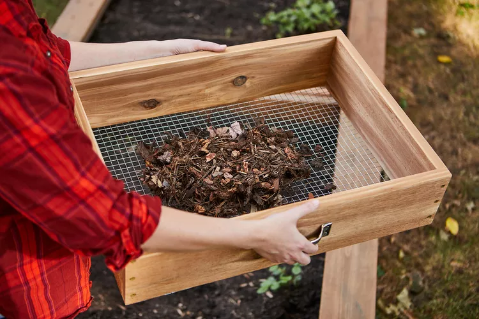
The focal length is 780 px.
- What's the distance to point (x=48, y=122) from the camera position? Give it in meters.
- 1.04m
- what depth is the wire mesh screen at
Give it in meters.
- 1.65m
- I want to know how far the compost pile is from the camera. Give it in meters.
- 1.45m
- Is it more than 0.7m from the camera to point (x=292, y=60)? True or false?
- true
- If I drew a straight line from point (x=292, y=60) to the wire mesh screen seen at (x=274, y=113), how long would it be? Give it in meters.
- 0.12m
